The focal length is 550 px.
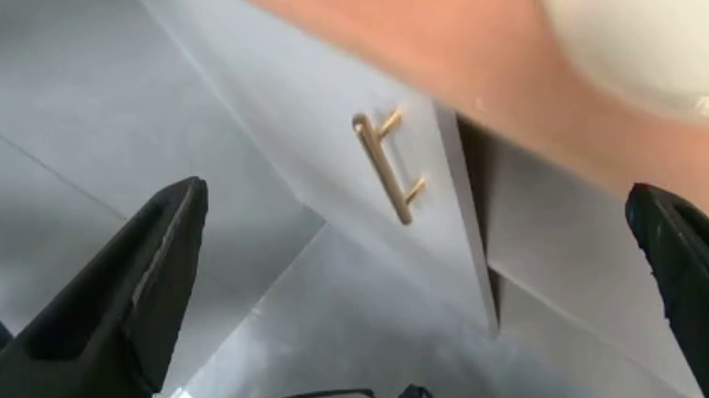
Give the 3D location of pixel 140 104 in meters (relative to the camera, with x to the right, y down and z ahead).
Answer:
(-0.248, -0.109, 0.651)

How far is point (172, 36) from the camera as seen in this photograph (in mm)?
637

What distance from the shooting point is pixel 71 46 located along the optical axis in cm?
56.8

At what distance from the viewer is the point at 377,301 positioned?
1056 mm

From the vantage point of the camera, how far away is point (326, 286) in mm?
1107

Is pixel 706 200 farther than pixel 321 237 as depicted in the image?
No

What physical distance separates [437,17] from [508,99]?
0.072m

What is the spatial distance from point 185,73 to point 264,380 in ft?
2.204

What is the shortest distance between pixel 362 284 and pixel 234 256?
0.870ft

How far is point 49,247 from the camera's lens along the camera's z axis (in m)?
0.666

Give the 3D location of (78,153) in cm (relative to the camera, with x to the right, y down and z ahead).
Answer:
(-30.8, -5.1, 62.8)

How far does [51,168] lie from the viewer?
2.020 feet

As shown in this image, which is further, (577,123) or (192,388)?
(192,388)

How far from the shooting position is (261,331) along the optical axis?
1138mm

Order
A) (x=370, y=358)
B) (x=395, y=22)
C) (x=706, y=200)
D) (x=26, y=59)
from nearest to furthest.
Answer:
(x=706, y=200), (x=395, y=22), (x=26, y=59), (x=370, y=358)

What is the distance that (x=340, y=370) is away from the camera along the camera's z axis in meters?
1.043

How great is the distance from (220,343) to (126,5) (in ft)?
2.314

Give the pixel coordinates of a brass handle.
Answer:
(385, 172)
